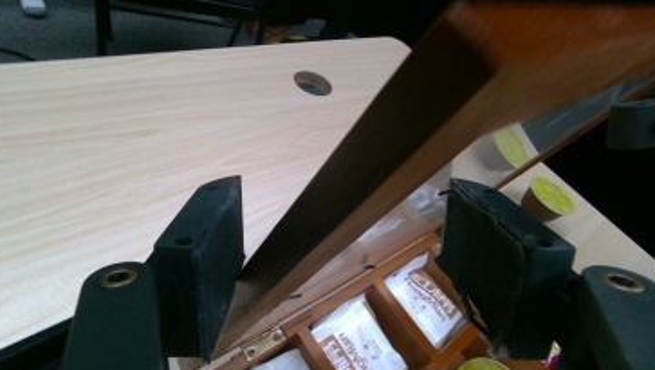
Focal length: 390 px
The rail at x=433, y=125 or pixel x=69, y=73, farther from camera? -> pixel x=69, y=73
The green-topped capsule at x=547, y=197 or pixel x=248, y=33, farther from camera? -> pixel x=248, y=33
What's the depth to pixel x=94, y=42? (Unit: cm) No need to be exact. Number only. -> 133
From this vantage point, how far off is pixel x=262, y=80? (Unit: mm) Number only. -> 451
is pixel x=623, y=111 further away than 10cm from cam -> Yes.
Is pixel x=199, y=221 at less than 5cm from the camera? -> No.
